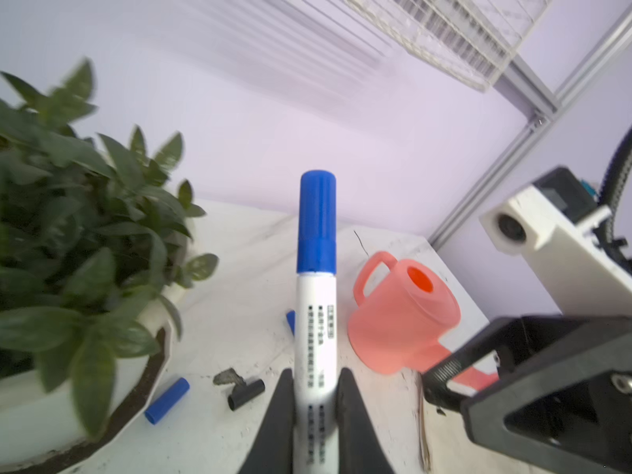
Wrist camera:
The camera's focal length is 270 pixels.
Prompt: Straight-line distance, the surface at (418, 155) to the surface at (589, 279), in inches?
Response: 17.2 inches

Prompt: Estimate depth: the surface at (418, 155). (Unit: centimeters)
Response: 54.1 centimeters

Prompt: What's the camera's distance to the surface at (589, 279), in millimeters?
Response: 145 millimeters

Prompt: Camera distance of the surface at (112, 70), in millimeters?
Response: 296 millimeters

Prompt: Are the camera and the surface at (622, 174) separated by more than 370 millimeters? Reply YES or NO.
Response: NO

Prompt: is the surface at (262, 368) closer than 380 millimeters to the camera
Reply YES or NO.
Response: YES

